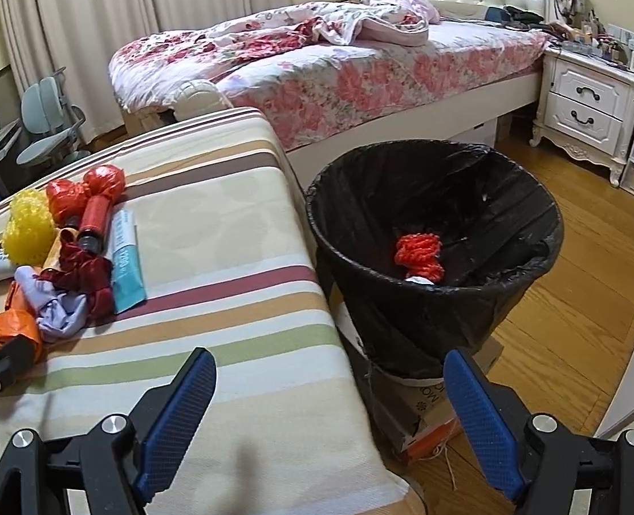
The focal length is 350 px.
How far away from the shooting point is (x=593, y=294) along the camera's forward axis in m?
0.845

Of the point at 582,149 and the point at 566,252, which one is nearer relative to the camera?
the point at 566,252

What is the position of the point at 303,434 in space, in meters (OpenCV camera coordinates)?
(-0.006, 0.069, 0.126)

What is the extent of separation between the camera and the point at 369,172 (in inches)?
17.49

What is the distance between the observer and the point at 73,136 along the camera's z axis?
73.15 inches

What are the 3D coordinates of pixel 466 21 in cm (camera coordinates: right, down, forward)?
(75.1, -121.6, 138.1)

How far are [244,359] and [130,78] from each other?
1.255m

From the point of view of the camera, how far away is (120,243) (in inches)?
8.38

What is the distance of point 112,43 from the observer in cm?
202.1

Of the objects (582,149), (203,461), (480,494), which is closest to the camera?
(203,461)

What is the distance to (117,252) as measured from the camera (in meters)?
0.208

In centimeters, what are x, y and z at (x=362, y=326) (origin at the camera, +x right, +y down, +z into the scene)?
(4.6, 7.1, 35.5)

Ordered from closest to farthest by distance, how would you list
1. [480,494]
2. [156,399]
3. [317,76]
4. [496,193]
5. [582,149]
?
[156,399] < [496,193] < [480,494] < [317,76] < [582,149]

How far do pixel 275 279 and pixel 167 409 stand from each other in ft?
0.368

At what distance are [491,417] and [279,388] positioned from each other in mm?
92

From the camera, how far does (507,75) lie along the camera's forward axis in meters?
1.143

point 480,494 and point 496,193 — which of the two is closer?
point 496,193

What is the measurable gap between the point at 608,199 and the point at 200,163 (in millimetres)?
1664

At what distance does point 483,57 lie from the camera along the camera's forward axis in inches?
39.61

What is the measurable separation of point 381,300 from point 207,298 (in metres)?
0.157

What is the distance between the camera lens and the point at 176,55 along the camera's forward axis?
0.820 metres

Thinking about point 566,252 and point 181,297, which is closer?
point 181,297

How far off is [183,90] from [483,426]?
25.42 inches
